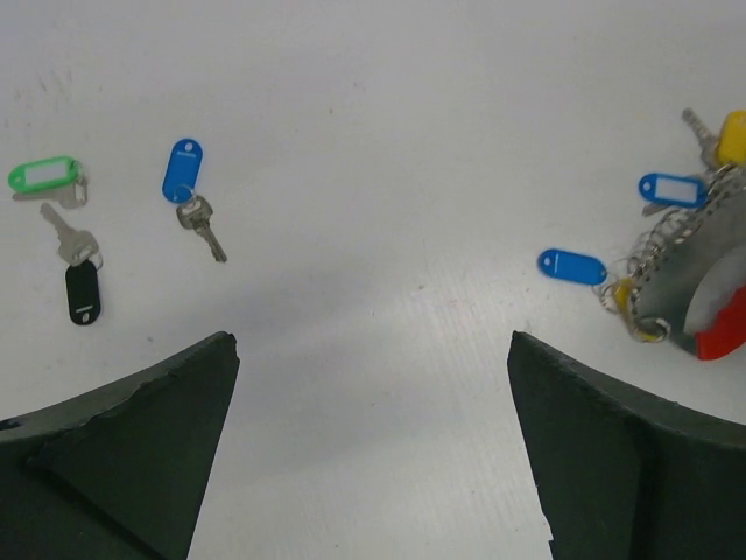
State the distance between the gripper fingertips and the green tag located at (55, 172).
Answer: Around 30.3 cm
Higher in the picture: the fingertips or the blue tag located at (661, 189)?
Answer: The blue tag located at (661, 189)
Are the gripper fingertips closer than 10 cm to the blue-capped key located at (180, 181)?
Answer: No
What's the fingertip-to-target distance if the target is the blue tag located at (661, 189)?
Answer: Around 29.7 cm
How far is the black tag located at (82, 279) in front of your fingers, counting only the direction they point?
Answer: Around 12.1 cm
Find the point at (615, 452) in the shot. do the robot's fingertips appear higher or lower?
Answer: Higher
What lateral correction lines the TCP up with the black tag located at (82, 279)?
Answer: Left: 20.5 cm
